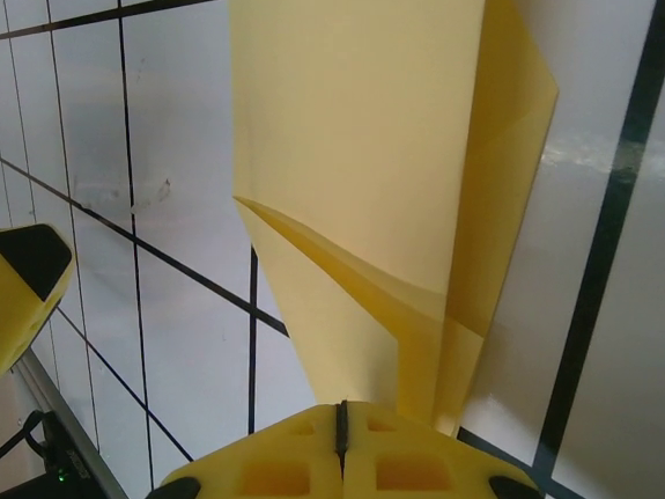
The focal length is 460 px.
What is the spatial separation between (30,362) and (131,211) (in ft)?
1.265

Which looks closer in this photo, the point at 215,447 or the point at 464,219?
the point at 464,219

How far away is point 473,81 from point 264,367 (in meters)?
0.115

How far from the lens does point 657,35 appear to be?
6.8 centimetres

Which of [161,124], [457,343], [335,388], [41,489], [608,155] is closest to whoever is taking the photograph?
[608,155]

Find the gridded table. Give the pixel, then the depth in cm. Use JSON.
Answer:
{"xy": [183, 152], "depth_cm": 17.5}

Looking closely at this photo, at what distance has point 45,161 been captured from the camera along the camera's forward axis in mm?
318

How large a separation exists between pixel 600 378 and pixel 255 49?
12.0 cm

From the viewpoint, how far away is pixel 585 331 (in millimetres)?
81

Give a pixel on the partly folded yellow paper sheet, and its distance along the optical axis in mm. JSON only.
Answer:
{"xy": [356, 152], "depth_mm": 112}

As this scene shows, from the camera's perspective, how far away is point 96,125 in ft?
0.774

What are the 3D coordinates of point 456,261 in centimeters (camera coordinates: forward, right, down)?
(9.7, 2.6, 0.2)

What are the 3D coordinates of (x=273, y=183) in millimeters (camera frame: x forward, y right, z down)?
(138, -18, -20)

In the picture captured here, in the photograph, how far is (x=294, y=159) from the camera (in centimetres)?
12.9

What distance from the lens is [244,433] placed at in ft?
0.585

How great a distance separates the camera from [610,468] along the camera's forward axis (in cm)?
8.2

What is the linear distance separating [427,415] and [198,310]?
113 mm

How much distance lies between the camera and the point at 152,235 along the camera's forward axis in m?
0.209

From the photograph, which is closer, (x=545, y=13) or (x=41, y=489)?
(x=545, y=13)
